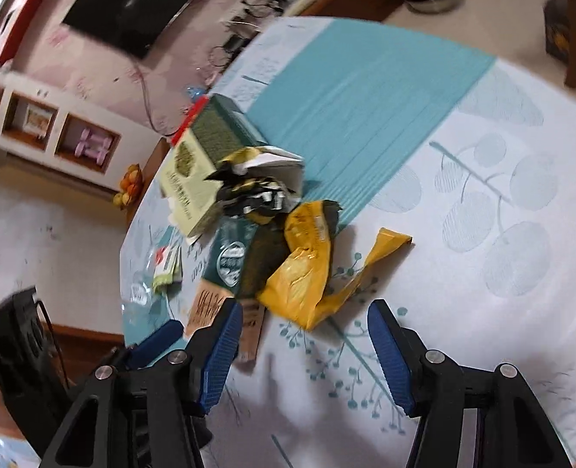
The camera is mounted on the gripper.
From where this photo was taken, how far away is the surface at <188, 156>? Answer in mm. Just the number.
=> 248
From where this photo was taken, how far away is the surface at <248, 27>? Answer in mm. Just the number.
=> 1182
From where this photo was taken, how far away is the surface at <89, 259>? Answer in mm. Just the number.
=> 2038
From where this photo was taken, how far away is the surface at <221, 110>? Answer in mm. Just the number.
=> 223
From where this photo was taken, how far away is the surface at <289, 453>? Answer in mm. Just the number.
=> 143
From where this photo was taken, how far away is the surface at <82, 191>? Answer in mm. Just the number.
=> 2400
